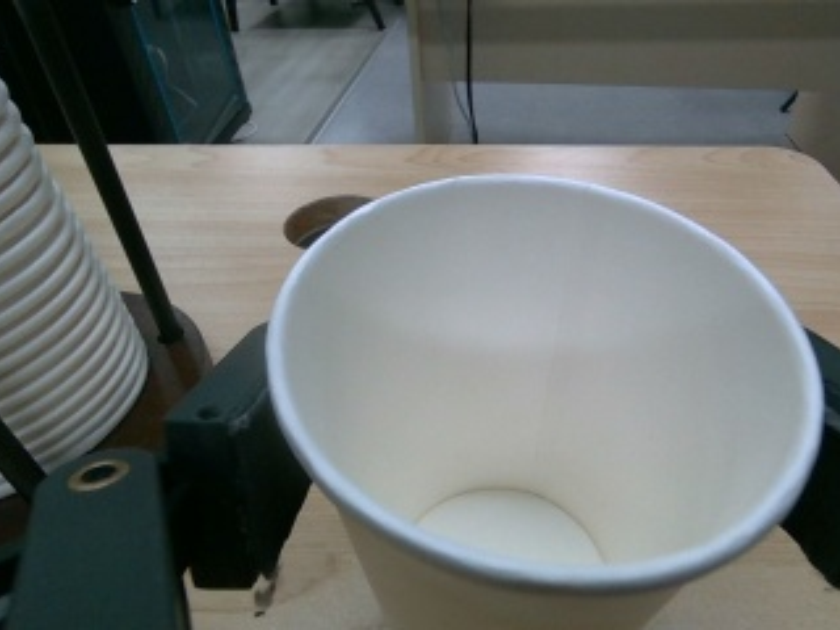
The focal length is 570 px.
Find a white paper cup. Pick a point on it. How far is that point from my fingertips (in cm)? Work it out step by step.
Where the fingertips would meet: pixel (521, 347), depth: about 11.2 cm
White paper cup: pixel (544, 384), depth: about 10.8 cm
Ahead = object depth - fingertip depth = 10.8 - 11.2 = -0.4 cm
Right of the fingertips: about 0.4 cm
Down from the fingertips: about 0.7 cm
Total distance = sqrt(ahead^2 + right^2 + down^2) = sqrt((-0.4)^2 + 0.4^2 + 0.7^2) = 0.9 cm
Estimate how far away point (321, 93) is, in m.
2.197
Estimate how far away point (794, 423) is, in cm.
6.1
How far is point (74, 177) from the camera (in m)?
0.309
